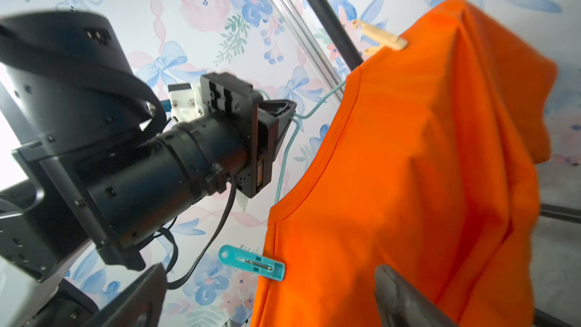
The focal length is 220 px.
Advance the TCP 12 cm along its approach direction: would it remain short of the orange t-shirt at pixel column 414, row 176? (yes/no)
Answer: no
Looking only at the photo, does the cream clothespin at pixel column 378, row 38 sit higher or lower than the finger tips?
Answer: higher
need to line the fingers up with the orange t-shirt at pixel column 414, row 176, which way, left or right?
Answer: right
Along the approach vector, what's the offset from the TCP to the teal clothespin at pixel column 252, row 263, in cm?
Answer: 5.4
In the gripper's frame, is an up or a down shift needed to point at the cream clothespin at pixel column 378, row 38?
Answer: up
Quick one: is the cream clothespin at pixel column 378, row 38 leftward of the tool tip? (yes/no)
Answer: no
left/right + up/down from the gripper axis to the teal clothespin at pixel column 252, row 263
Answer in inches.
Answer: left: 0.7 and down: 2.4
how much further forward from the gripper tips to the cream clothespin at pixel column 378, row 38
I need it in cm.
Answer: 21.4
